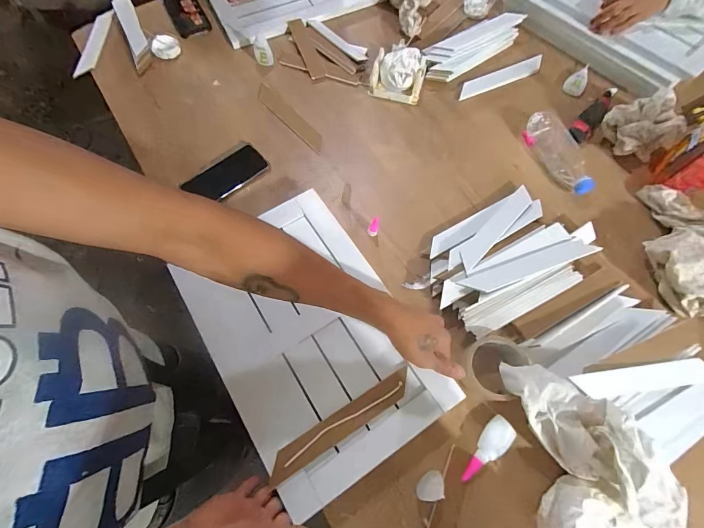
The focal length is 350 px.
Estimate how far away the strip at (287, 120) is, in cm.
74.3
